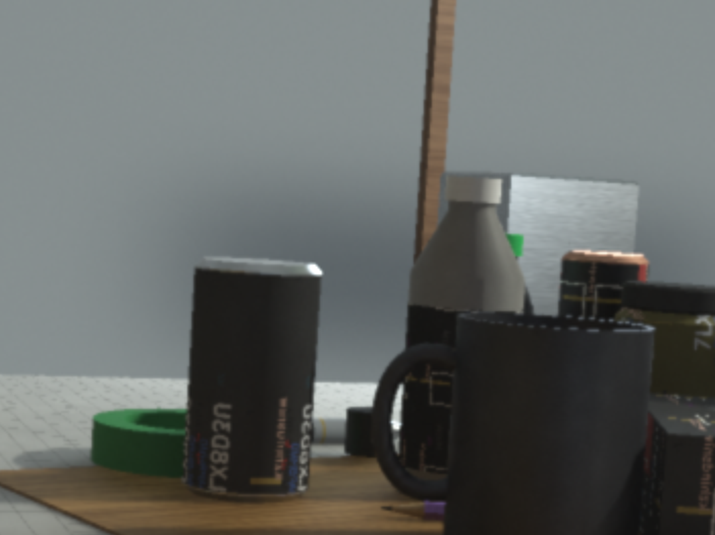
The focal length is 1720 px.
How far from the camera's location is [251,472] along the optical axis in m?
0.867

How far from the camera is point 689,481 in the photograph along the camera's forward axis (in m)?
0.770

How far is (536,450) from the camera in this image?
747 millimetres

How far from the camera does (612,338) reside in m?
0.749

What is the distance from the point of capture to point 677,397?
0.928 m

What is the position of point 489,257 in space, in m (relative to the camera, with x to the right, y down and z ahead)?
(0.070, -0.005, 0.911)

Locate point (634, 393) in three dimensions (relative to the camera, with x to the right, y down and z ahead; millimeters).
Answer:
(123, 56, 761)

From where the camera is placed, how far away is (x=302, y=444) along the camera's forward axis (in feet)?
2.898

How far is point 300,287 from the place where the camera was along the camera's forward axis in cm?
87.2

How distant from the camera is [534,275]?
2148mm
